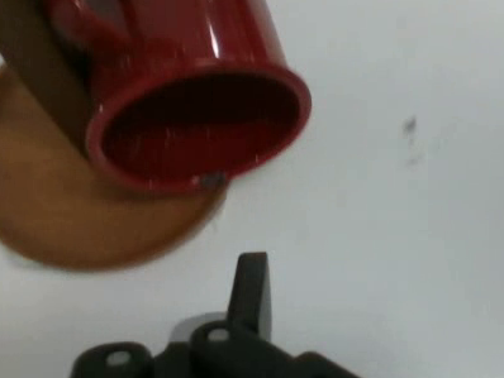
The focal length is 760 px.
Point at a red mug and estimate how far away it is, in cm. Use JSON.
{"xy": [198, 96], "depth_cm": 40.5}
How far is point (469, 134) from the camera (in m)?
0.433
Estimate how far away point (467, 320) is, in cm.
39.8
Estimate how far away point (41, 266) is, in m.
0.403
